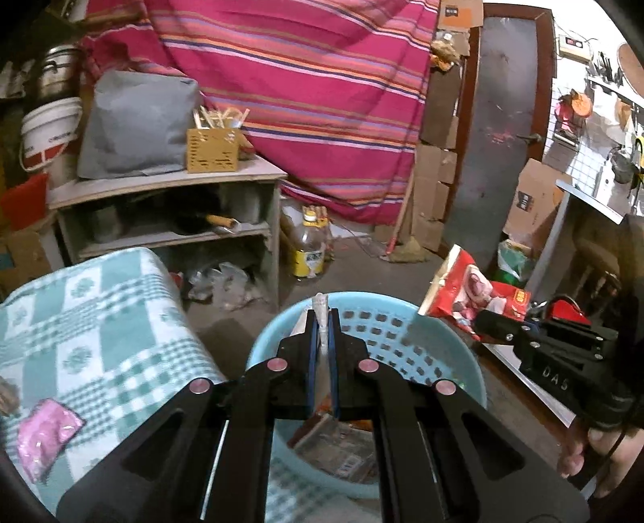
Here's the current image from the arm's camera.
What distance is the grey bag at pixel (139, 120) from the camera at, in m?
0.498 metres from the camera.
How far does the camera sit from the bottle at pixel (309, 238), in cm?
The bottle at pixel (309, 238) sits about 109.9 centimetres away.
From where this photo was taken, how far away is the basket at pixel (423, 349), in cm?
That's 30.6 centimetres.
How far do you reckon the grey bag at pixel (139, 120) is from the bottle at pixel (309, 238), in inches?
Looks like 32.7 inches.
